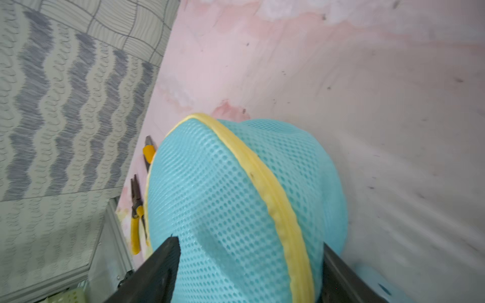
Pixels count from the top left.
The forward offset of the bag near <223, 183> from the gripper's fingertips along the tool axis is 0.4 inches.
The up/down offset of the bag near <223, 183> from the tool axis, in the gripper's own frame, is 1.2 inches up.
Taken left-right from the claw, the bag near <223, 183> is located 0.4 inches to the left.
